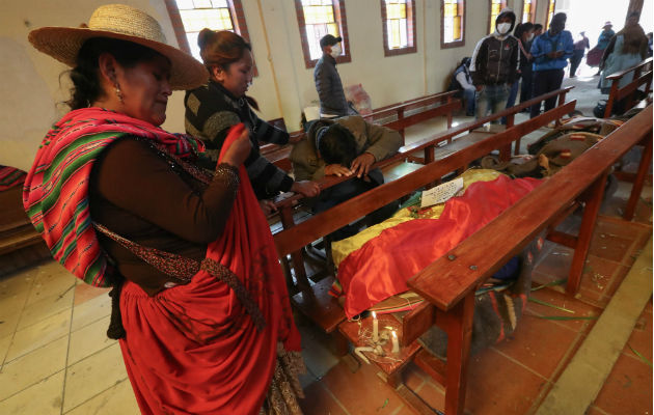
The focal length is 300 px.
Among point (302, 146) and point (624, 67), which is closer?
point (302, 146)

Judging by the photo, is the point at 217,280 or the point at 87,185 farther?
the point at 217,280

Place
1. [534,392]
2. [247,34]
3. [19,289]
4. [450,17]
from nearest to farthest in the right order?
[534,392] → [19,289] → [247,34] → [450,17]

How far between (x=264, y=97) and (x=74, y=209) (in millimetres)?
5199

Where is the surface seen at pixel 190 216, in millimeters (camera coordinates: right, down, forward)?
(-326, 21, 723)

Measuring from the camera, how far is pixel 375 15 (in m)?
6.49

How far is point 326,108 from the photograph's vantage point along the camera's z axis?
14.0ft

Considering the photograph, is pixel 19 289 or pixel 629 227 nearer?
pixel 629 227

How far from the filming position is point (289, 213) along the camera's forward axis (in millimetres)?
1741

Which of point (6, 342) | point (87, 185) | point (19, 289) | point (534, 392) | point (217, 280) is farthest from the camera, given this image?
point (19, 289)

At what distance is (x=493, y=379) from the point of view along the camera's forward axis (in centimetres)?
148

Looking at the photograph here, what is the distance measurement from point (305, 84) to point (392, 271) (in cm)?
531

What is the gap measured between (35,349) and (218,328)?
235 cm

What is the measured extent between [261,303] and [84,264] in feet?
1.63

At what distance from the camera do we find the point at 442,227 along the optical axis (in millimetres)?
1504

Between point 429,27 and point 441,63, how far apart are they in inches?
43.0

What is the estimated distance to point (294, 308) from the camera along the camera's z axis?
191 centimetres

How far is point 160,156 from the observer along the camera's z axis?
30.1 inches

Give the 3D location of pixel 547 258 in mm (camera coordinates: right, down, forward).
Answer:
(1599, 373, 2197)

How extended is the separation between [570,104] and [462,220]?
3.65 metres

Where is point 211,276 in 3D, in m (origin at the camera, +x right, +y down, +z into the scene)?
(-0.33, 0.20, 0.87)

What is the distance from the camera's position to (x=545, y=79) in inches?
212

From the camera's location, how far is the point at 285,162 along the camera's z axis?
266 centimetres
